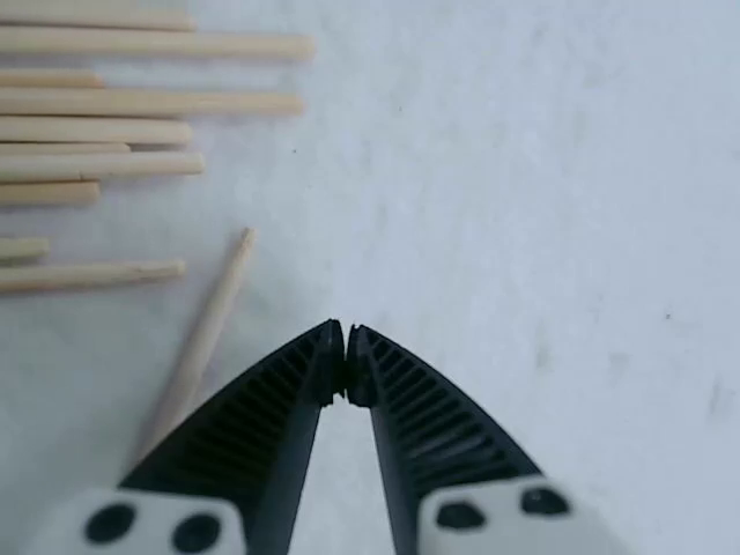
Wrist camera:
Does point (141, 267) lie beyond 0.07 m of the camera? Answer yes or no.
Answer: yes
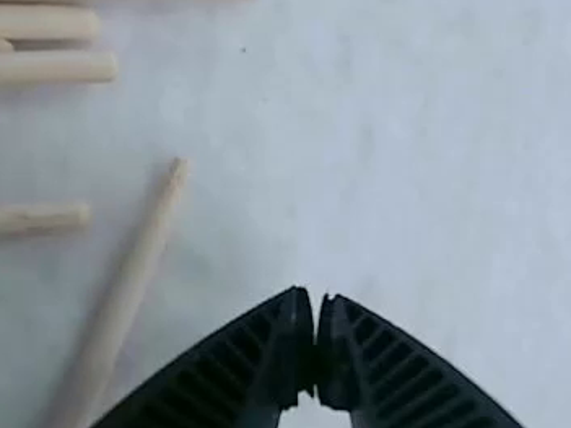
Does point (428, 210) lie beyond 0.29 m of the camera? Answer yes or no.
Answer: no
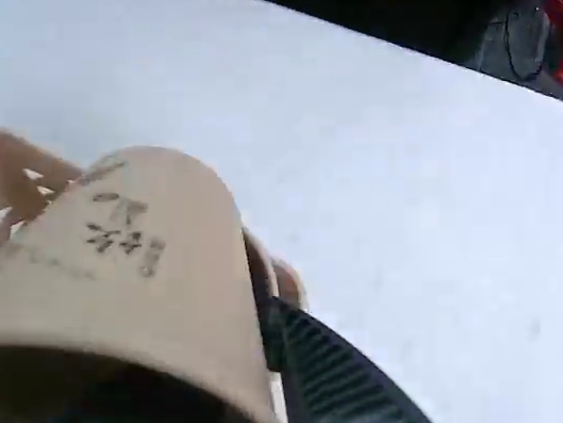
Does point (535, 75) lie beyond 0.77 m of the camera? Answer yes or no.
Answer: yes
